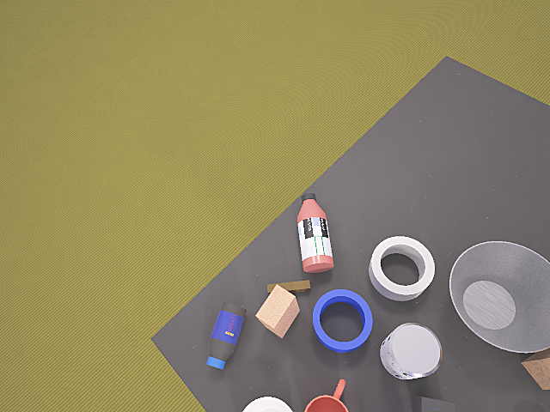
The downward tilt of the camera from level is 62 deg.
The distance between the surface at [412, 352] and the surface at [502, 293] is 9.4 inches.
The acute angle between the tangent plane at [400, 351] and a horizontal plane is 0 deg.
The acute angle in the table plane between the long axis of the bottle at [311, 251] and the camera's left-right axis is 85 deg.
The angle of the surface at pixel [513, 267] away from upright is 28 deg.
